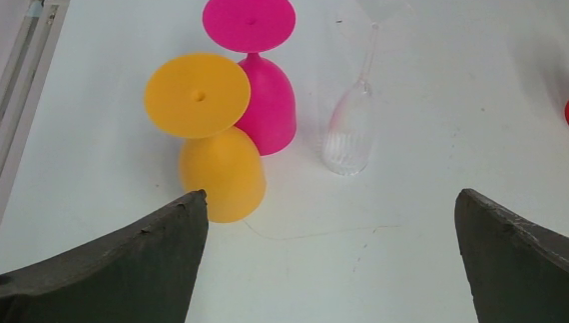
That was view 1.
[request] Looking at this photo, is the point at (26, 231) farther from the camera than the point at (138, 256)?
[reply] yes
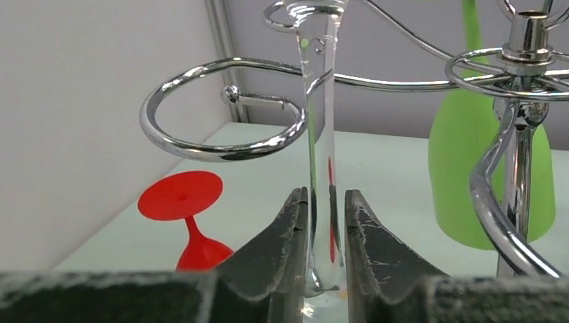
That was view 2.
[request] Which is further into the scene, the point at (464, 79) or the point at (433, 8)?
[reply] the point at (433, 8)
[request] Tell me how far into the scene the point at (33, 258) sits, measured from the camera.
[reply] 0.583 m
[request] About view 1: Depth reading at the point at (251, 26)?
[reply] 0.351 m
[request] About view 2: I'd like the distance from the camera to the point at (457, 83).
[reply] 0.145 m
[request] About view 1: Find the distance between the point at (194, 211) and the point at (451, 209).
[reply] 0.374 m
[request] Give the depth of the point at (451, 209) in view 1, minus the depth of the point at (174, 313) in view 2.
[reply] 0.415 m
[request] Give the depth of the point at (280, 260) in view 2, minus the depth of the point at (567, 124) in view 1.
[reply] -0.409 m
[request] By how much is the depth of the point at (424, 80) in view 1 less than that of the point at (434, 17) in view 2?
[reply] 0.138 m
